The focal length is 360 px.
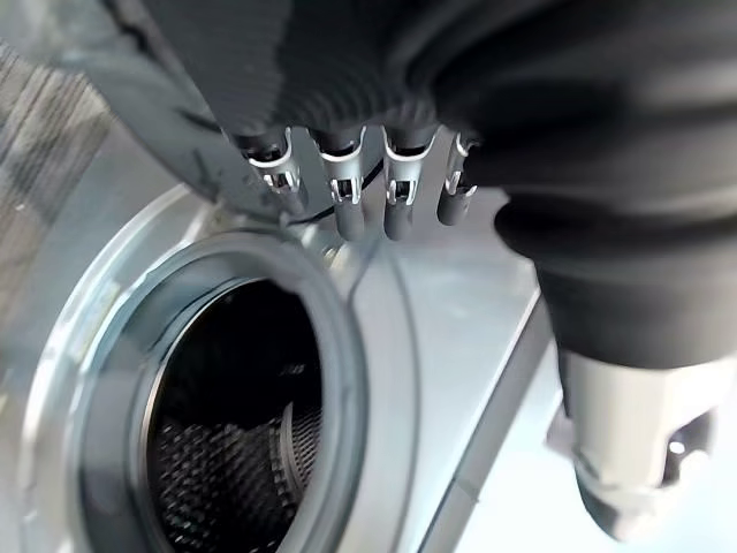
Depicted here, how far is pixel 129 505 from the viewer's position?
0.385 metres

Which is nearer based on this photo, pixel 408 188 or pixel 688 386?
pixel 688 386

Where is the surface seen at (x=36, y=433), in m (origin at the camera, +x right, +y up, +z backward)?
(-0.411, -0.163, -0.432)

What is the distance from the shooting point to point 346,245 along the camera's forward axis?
31.0 cm

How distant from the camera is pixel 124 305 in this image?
1.417 feet

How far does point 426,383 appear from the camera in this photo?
0.243 m

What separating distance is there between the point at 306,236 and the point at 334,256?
38 millimetres

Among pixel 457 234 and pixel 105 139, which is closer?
pixel 457 234

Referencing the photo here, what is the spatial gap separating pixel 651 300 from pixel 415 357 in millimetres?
195

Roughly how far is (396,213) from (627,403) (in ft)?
0.386

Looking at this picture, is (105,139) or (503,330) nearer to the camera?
(503,330)

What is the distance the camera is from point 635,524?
0.312ft

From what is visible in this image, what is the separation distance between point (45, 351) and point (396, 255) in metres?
0.481

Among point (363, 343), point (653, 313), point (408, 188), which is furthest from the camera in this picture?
point (363, 343)

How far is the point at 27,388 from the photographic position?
45.8 cm

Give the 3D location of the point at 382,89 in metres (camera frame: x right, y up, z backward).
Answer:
(0.001, 0.040, -0.069)

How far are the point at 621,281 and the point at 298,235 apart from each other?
0.303 meters

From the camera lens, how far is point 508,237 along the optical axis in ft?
0.258

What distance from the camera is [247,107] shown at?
0.081 metres

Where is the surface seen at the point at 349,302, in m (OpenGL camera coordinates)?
(-0.022, -0.003, -0.294)

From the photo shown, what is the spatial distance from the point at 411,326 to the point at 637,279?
0.661 feet

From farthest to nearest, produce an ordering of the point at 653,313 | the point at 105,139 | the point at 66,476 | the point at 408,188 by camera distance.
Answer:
the point at 105,139
the point at 66,476
the point at 408,188
the point at 653,313

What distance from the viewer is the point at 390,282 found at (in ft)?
0.913
